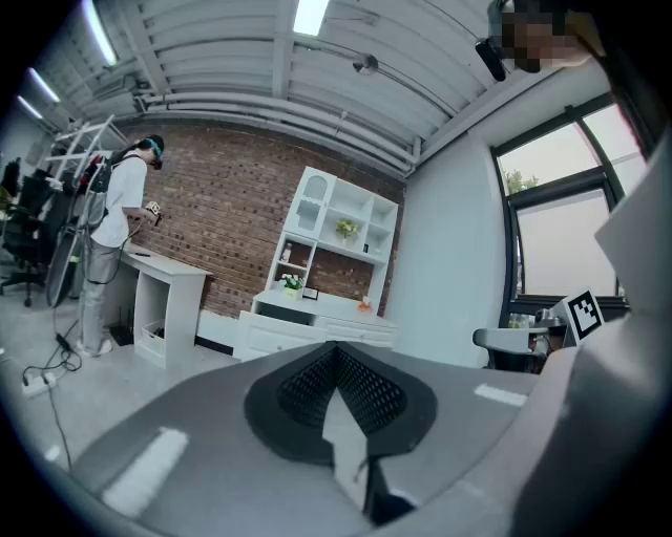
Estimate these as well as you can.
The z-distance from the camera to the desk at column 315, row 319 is 0.95 meters.
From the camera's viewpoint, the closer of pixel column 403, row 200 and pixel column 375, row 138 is pixel column 375, row 138.
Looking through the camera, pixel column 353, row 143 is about 1.54 meters away.
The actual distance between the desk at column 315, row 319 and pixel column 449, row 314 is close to 1.08 meters.
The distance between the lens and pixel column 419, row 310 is 1.40 meters.
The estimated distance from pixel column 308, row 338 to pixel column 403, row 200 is 2.13 meters.
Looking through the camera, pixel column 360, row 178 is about 1.84 meters away.
